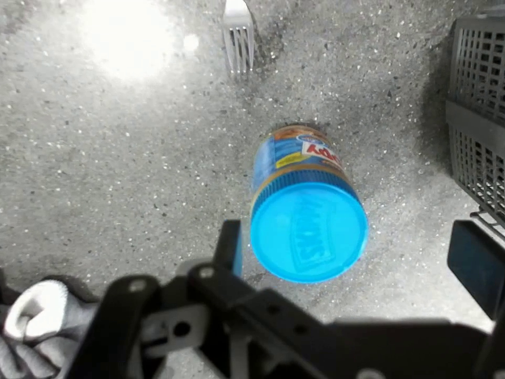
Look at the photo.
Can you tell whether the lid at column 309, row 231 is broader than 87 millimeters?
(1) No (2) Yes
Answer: 1
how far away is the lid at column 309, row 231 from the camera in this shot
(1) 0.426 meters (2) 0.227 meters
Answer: 2
